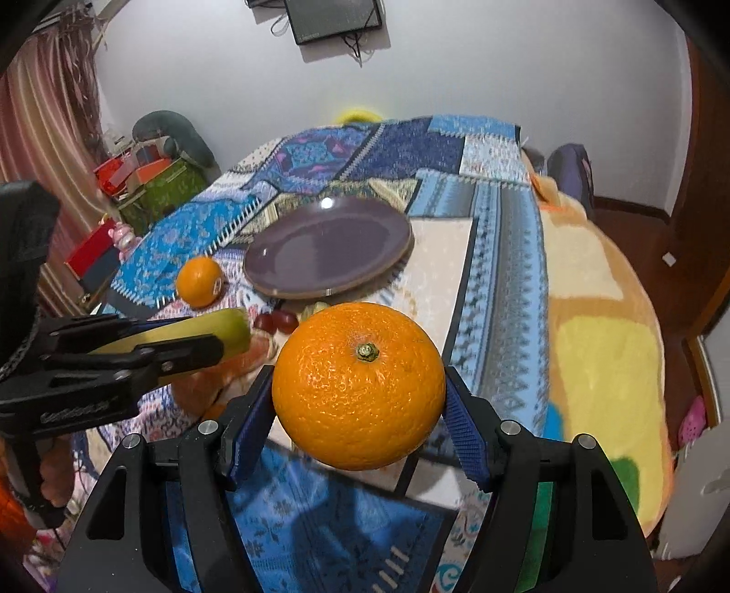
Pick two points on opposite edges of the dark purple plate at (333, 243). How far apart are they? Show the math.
Physical size ≈ 19.1 cm
Opposite edges: (246, 276), (406, 217)
Size in pixels = sqrt((406 - 246)^2 + (276 - 217)^2) = 171 px
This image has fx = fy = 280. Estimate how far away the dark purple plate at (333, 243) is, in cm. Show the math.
Depth = focal length * physical size / size in pixels = 280 * 19.1 / 171 = 31.3 cm
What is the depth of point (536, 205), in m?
0.31
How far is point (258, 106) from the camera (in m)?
1.14
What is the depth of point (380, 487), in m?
0.15
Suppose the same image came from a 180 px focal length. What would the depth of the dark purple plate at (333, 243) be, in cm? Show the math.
Depth = focal length * physical size / size in pixels = 180 * 19.1 / 171 = 20.1 cm
